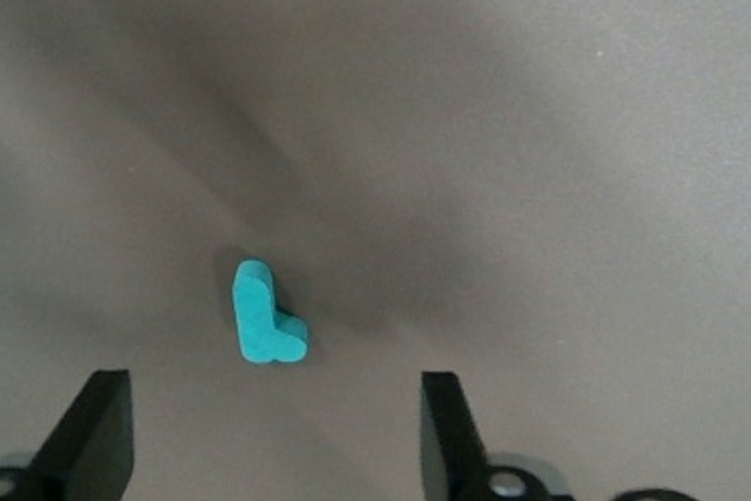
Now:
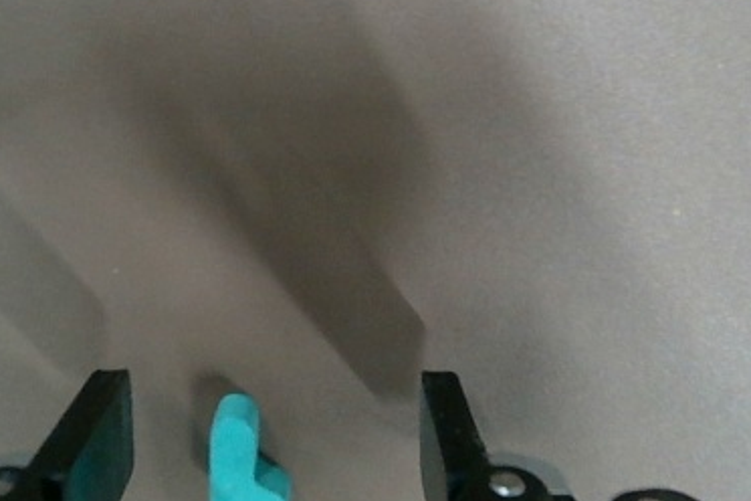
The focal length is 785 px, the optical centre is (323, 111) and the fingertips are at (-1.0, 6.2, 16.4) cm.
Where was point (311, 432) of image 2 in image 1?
[320, 285]
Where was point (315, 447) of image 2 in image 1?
[326, 297]
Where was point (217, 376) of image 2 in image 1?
[233, 248]
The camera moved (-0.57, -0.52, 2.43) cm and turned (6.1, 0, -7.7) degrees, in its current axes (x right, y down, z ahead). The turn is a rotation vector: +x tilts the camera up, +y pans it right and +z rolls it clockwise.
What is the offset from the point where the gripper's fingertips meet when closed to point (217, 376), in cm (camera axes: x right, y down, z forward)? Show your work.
Same point in image 1: (233, 248)
Lens distortion: small
With the camera's turn undone = (233, 248) rotated by (-6.1, 0, 7.7) degrees = (207, 322)
Parallax in y = 322 − 376 = -54 px
Pixels from centre = 322 − 111 = 211 px
Depth = (focal length × move down − pixels from centre × move ahead) / parallax = (785 × (-0.52) − 211 × 2.43) / (-54) = (-408.2 − 512.73) / (-54) = -920.93 / (-54) = 17.1 cm
Right of the camera = (x − centre x) × depth / focal length = (217 − 323) × 17.1 / 785 = -2.3 cm
Down from the camera = (y − centre y) × depth / focal length = (376 − 111) × 17.1 / 785 = 5.8 cm
Offset = (right, down, depth) − fingertips = (-2.3, 5.8, 17.1) − (-1.0, 6.2, 16.4) = (-1.3, -0.4, 0.7) cm
If I closed now, would that point be between the fingertips? maybe
